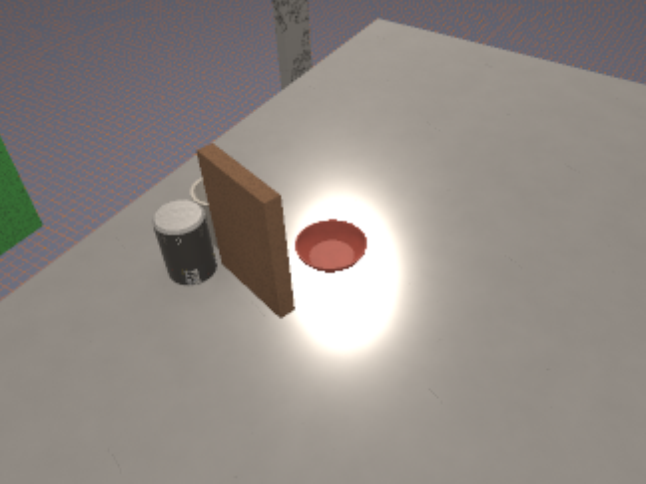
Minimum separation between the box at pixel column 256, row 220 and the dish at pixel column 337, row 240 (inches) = 2
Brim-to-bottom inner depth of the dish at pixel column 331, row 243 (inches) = 1
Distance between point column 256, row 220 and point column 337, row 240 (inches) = 9
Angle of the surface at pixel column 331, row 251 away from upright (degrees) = 90
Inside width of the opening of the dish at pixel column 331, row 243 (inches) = 4
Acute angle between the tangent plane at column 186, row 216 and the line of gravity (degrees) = 88
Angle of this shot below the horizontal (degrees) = 42
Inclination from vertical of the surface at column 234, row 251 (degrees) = 0
